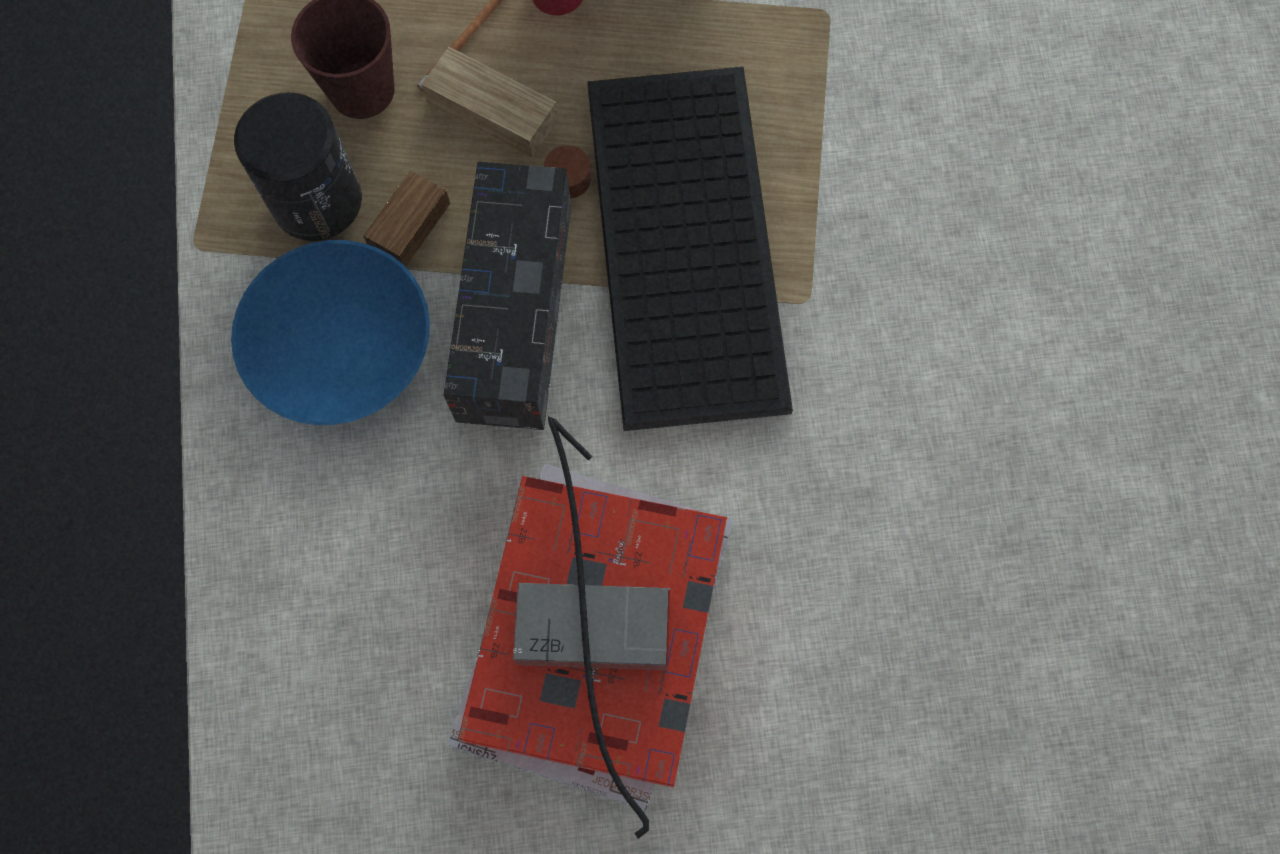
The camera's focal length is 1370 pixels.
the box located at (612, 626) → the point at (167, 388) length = 119.1 centimetres
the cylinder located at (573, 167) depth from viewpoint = 110.0 centimetres
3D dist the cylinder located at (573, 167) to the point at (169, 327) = 105.1 centimetres
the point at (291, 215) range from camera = 106.0 centimetres
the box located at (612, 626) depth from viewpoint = 93.8 centimetres
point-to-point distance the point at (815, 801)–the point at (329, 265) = 55.0 centimetres
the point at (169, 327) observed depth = 195.1 centimetres
